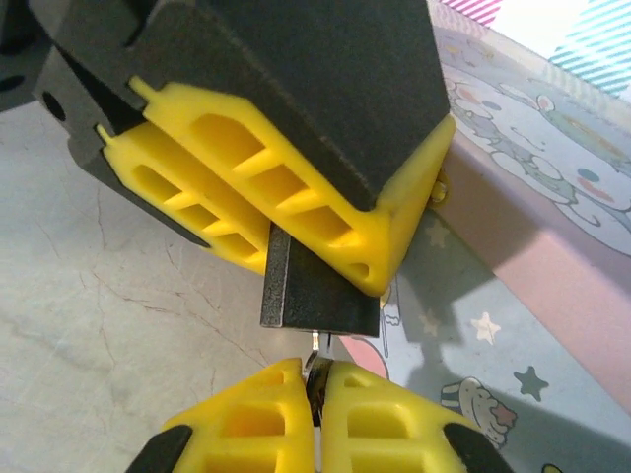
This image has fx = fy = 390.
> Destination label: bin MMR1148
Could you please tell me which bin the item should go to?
Bin MMR1148
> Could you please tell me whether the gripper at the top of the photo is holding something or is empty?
It is holding a dark, block-shaped object between its fingers.
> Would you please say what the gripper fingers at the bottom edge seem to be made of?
They seem to be made of yellow plastic or a rubbery material.
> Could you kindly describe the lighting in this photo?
Bright, with clear shadows on the right
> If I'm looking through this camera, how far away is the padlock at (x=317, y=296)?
~80 mm
